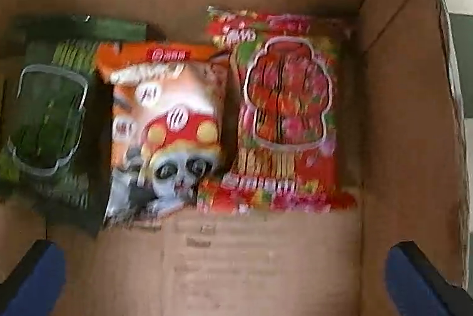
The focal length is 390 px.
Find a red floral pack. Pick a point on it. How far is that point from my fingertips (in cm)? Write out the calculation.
Where the fingertips would meet: pixel (226, 240), depth: about 12.9 cm
Red floral pack: pixel (283, 59), depth: about 19.7 cm
Ahead = object depth - fingertip depth = 19.7 - 12.9 = 6.8 cm
Right of the fingertips: about 3.0 cm
Down from the fingertips: about -7.5 cm
Straight-line distance = sqrt(ahead^2 + right^2 + down^2) = sqrt(6.8^2 + 3.0^2 + (-7.5)^2) = 10.6 cm
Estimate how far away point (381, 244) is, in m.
0.178
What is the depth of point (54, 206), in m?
0.211
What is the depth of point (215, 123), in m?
0.188
